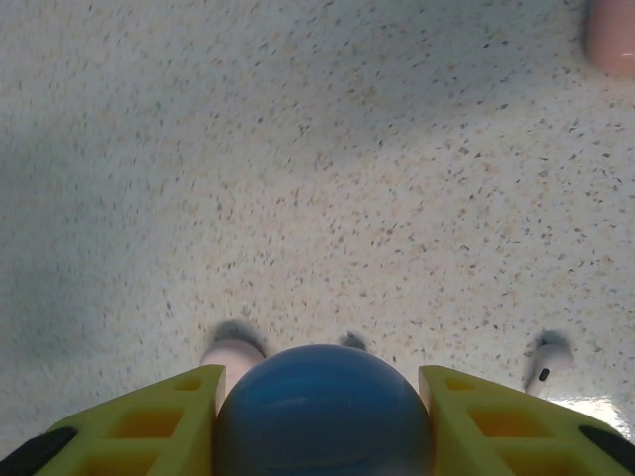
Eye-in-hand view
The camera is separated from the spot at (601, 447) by 6 centimetres.
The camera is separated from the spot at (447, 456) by 7 centimetres.
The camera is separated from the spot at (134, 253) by 29 centimetres.
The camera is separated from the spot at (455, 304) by 21 centimetres.
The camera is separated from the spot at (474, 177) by 20 centimetres.
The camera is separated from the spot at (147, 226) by 28 centimetres.
